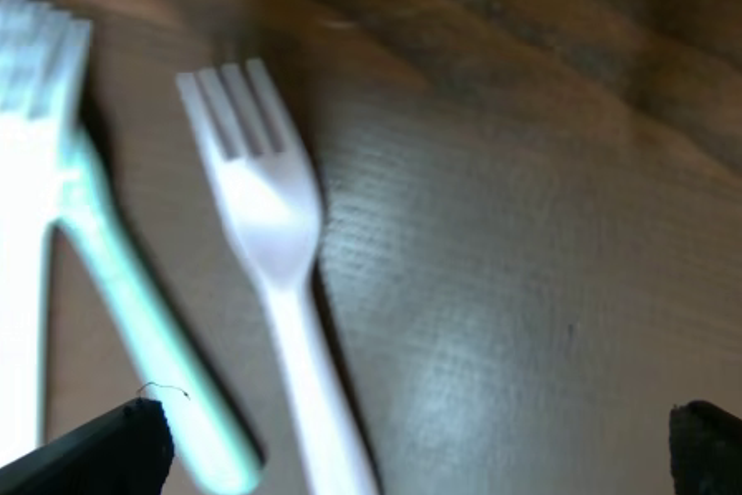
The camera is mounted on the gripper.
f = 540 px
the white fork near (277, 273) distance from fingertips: 7 cm
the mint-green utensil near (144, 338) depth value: 16 cm
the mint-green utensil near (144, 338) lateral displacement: 8 cm left
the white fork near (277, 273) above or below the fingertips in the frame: above
